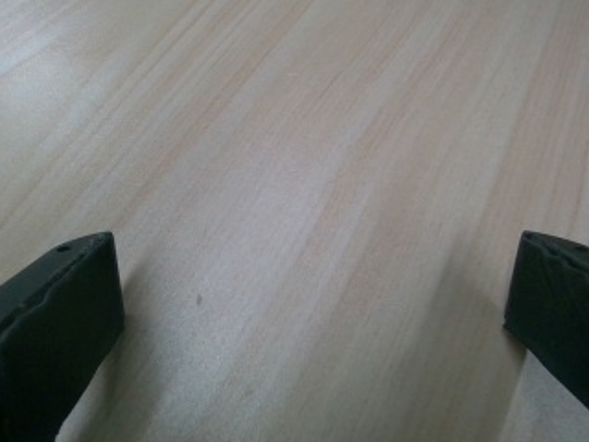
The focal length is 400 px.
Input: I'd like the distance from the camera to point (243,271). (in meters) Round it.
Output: Around 0.10 m.
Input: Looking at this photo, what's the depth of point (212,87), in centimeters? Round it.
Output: Around 13 cm.
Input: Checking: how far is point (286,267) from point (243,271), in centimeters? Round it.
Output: Around 1 cm.
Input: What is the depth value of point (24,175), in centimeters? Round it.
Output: Around 11 cm.
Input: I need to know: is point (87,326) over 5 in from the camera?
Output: No.
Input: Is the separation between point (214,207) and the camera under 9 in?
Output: Yes.
